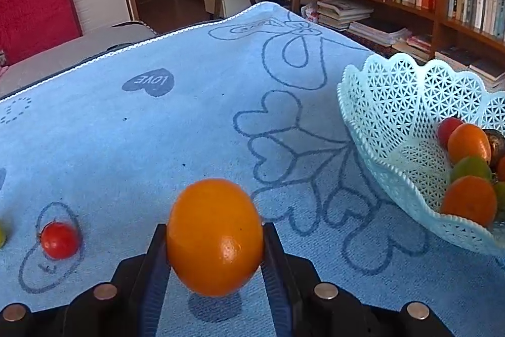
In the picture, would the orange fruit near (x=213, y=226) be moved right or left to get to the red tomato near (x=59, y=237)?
Left.
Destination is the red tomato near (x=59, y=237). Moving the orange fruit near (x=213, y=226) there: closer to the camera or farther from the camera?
Farther.
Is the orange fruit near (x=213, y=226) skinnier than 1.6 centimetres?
No.
